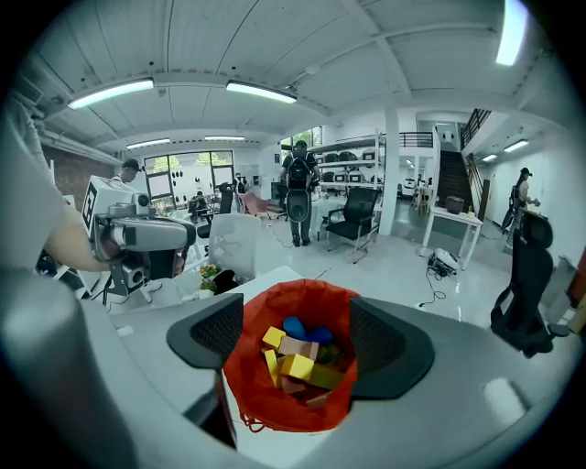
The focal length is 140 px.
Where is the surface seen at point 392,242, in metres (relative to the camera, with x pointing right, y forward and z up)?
(1.899, 2.308, -0.258)

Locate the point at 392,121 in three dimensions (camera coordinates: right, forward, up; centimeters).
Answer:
(193.6, 193.1, 210.4)

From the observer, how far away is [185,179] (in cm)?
447.4

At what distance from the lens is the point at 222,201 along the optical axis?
80.31 inches

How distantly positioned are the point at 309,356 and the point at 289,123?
15.881 feet

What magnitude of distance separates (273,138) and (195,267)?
5.345m

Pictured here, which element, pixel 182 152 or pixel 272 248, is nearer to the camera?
pixel 272 248

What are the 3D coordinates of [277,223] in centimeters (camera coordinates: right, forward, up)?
(-41.5, 366.7, 15.7)

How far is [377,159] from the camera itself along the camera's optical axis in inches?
78.31

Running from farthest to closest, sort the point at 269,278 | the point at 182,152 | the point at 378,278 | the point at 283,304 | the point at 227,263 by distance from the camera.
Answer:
the point at 182,152
the point at 378,278
the point at 227,263
the point at 269,278
the point at 283,304

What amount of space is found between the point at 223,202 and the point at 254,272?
1.677 meters

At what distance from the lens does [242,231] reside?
0.817 m

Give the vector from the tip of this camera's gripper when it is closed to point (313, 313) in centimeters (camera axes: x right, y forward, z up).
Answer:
(4.0, 9.8, -8.7)

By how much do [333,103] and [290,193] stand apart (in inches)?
103.42

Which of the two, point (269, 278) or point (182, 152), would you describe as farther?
point (182, 152)

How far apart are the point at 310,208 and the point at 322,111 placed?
2.569 metres

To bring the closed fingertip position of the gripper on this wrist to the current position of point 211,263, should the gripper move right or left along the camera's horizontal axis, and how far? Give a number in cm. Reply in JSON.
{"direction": "left", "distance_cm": 58.9}

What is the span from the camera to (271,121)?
3.415 m

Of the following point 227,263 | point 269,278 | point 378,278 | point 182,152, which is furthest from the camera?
point 182,152

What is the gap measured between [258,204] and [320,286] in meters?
3.613

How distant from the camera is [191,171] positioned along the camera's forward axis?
4.519 metres

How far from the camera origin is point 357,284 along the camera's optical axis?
4.656ft

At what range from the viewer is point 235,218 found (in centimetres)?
85.1

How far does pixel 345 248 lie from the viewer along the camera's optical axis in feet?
7.210

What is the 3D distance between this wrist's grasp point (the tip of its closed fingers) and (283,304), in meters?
0.110

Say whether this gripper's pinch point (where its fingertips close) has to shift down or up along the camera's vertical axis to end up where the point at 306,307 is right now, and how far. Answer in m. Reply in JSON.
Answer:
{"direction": "down", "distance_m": 0.074}
